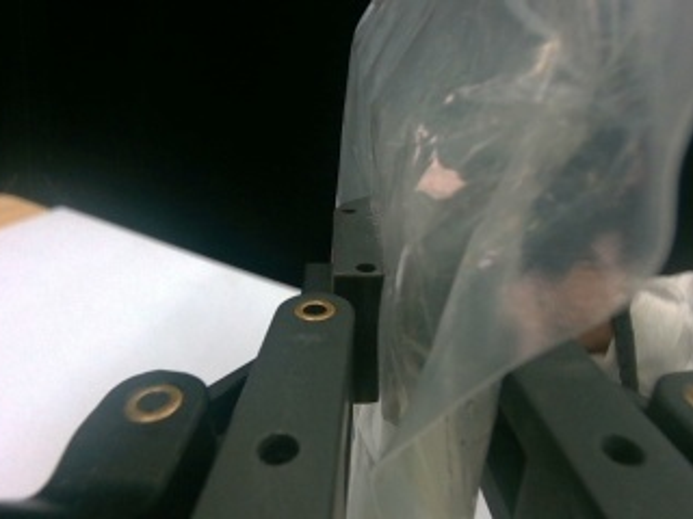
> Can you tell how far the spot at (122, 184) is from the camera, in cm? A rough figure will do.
About 115 cm
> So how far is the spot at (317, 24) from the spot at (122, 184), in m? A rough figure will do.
About 0.63 m
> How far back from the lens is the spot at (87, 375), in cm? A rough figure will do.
About 31 cm
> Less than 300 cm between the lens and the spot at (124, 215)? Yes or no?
Yes
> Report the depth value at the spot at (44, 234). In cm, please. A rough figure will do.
About 45 cm
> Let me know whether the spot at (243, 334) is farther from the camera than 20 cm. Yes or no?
Yes
